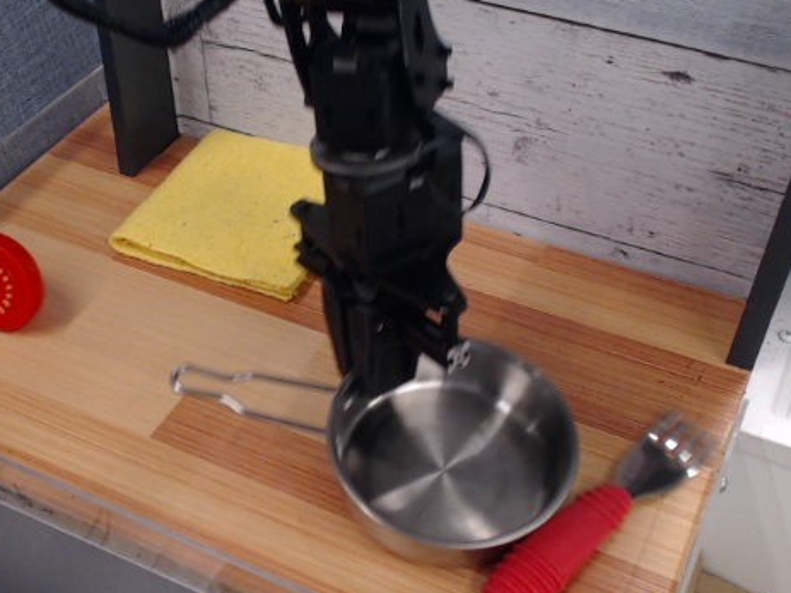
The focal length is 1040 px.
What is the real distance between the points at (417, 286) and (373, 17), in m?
0.099
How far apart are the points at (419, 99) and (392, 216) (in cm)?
4.4
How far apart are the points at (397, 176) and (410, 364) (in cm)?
8.9
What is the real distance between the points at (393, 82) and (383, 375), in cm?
11.7
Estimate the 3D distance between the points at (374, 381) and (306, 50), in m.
0.131
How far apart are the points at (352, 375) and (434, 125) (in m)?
0.113
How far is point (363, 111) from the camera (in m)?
0.356
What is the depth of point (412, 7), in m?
0.338
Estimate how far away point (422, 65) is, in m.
0.356
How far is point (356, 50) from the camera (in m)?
0.351
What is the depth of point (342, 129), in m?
0.363
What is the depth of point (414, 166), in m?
0.377
